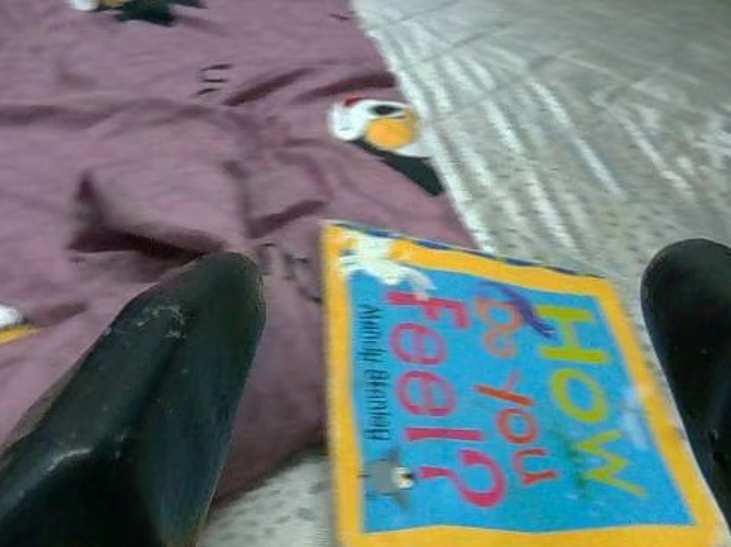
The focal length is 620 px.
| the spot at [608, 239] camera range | 438 mm |
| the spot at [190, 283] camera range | 85 mm |
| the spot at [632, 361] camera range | 327 mm |
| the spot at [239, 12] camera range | 618 mm |
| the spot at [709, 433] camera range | 80 mm |
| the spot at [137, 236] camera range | 268 mm |
